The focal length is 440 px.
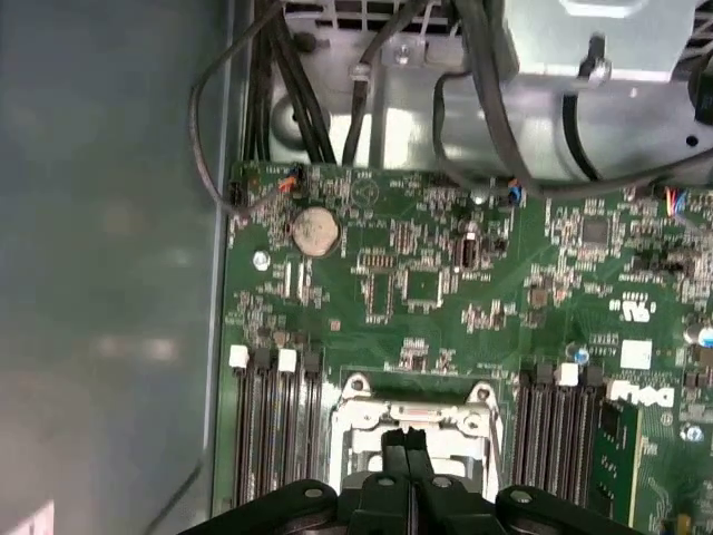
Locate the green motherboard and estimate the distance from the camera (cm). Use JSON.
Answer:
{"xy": [446, 336], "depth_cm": 19.5}

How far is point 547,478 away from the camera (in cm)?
19.2

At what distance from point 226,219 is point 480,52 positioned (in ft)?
0.41

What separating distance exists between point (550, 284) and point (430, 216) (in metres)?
0.06

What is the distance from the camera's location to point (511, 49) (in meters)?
0.11

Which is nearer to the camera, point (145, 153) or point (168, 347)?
point (145, 153)

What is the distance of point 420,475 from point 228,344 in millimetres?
111

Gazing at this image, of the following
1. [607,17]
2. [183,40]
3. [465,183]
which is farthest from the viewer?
[465,183]

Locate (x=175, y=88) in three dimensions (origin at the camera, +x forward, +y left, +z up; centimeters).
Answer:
(14.3, 5.8, 6.1)

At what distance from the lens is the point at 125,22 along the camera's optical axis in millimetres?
112

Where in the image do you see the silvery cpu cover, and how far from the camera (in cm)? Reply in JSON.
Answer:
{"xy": [362, 418], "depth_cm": 19.2}

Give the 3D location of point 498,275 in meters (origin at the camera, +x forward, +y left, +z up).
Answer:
(0.194, -0.064, 0.000)

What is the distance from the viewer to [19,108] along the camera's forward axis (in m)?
0.08

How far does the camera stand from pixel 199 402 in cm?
18.5

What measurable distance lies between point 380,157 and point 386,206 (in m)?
0.03

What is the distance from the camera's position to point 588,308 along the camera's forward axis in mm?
194

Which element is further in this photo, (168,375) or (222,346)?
(222,346)

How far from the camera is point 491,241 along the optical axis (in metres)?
0.19

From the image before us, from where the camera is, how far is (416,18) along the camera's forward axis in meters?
0.18
